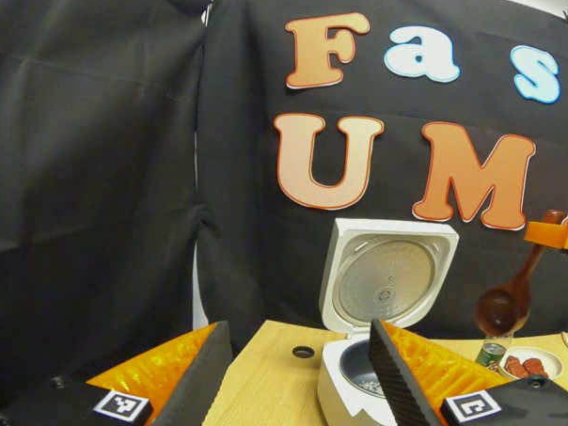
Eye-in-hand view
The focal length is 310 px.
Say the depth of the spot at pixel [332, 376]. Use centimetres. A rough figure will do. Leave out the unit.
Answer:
38
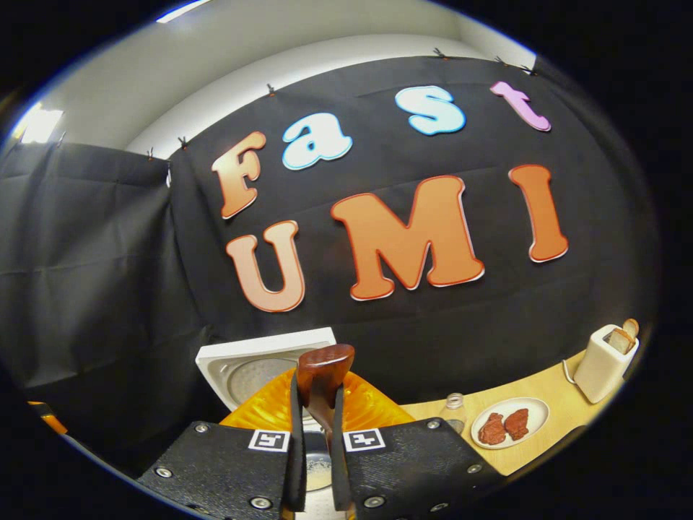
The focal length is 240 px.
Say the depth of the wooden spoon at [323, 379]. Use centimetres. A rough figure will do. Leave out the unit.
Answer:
9
